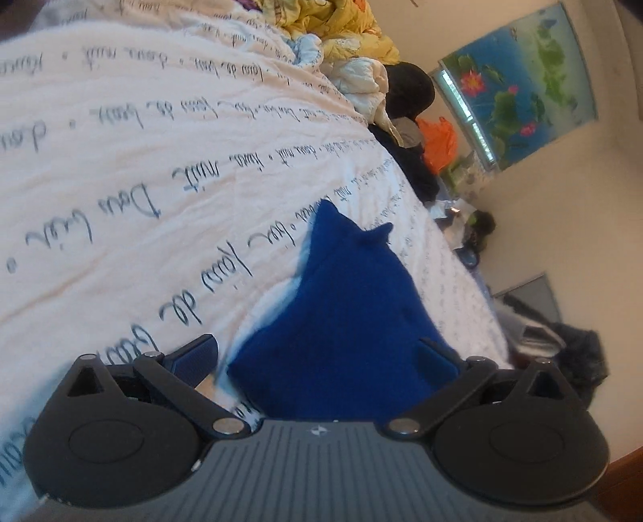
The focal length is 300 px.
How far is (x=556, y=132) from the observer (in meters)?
1.912

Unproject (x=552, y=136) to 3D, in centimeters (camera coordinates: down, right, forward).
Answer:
(-125.3, 223.8, 196.3)

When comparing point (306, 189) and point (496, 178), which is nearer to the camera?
point (306, 189)

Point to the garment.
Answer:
[350,305]

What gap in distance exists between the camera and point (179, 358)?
10.2cm

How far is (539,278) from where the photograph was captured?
84.15 inches

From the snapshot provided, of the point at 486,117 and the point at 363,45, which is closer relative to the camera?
the point at 363,45

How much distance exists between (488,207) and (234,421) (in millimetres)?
3300

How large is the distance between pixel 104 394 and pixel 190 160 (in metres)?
0.178

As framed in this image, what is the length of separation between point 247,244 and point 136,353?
0.111 metres

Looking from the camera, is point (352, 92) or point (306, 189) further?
point (352, 92)

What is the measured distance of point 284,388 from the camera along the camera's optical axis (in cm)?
16.4

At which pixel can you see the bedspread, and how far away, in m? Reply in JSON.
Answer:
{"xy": [121, 169], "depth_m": 0.144}

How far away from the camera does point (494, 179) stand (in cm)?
245.4

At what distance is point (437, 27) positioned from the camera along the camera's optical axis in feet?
4.881

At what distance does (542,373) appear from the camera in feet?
0.235

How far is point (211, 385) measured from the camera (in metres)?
0.142

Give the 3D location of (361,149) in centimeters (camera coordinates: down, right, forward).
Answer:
(-23.7, 9.0, 55.8)

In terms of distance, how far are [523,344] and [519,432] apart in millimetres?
1915
